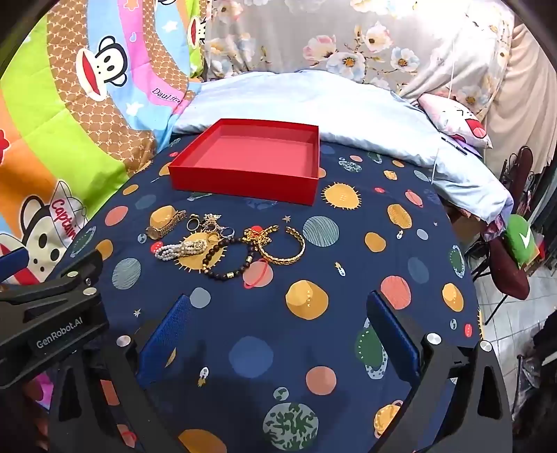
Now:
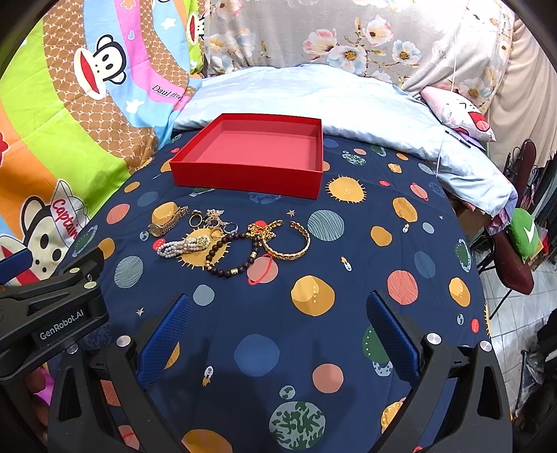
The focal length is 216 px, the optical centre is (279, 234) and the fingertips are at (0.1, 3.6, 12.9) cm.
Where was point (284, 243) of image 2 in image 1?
[279, 248]
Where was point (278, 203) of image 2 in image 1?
[274, 209]
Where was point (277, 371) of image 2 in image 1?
[271, 373]
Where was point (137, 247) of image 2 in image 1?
[135, 249]
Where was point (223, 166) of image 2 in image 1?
[220, 171]
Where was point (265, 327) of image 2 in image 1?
[259, 330]
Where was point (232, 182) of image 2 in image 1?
[229, 187]
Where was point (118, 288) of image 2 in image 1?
[116, 289]
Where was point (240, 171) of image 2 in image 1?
[237, 176]
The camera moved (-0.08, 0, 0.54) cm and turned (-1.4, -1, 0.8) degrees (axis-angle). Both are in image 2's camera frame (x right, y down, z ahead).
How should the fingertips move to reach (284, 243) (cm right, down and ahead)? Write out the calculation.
Same point in image 1: (279, 248)
Lens distortion: small
With the camera's turn undone = (279, 248) rotated by (1.4, 1, -0.8) degrees = (283, 243)
Disparity in x = 283 − 284 = -1 px, too small to triangulate
Estimated depth ≈ 26.8 cm
Right of the camera = (x − centre x) × depth / focal length = (284 − 279) × 26.8 / 216 = 0.6 cm
Down from the camera = (y − centre y) × depth / focal length = (243 − 234) × 26.8 / 216 = 1.1 cm
Offset = (right, down, depth) − fingertips = (0.6, 1.1, 26.8) − (0.1, 3.6, 12.9) = (0.5, -2.5, 13.9) cm
Would closing now pinch that exact spot? no
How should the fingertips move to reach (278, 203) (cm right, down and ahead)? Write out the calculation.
Same point in image 1: (274, 209)
Lens distortion: small
With the camera's turn undone = (274, 209) rotated by (1.4, 1, -0.8) degrees = (277, 204)
Disparity in x = 277 − 278 = -1 px, too small to triangulate
Estimated depth ≈ 30.2 cm
Right of the camera = (x − centre x) × depth / focal length = (278 − 279) × 30.2 / 216 = -0.1 cm
Down from the camera = (y − centre y) × depth / focal length = (203 − 234) × 30.2 / 216 = -4.3 cm
Offset = (right, down, depth) − fingertips = (-0.1, -4.3, 30.2) − (0.1, 3.6, 12.9) = (-0.2, -7.9, 17.3) cm
Would closing now pinch that exact spot? no
